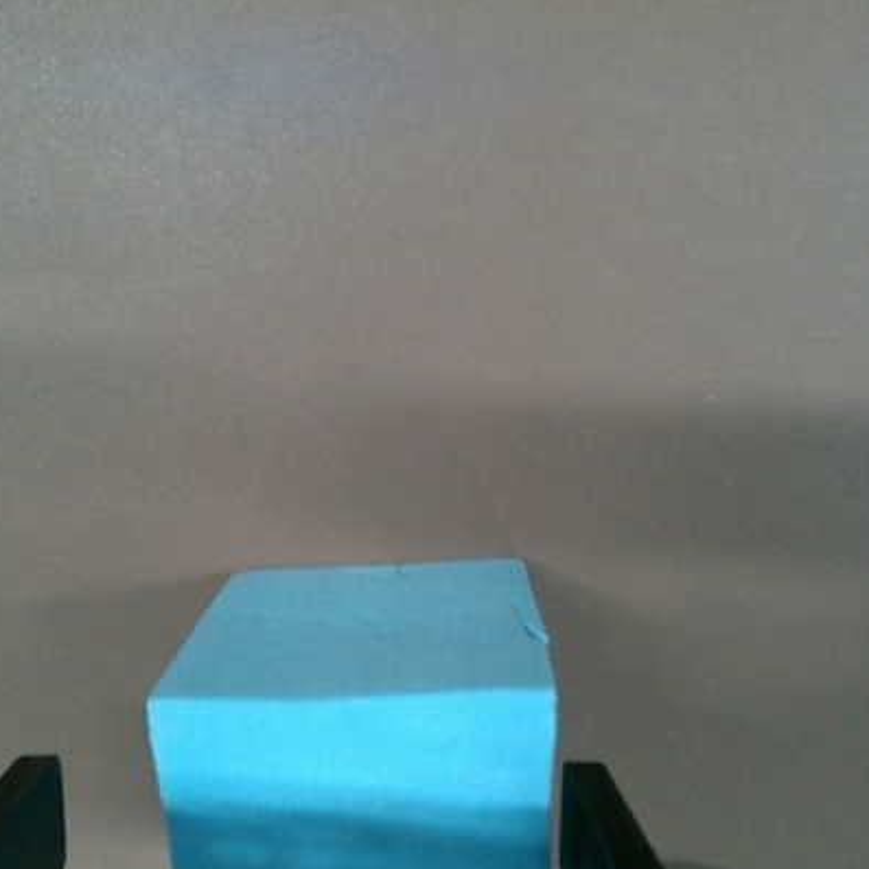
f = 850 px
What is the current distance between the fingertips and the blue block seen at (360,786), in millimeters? Approx. 41 millimeters
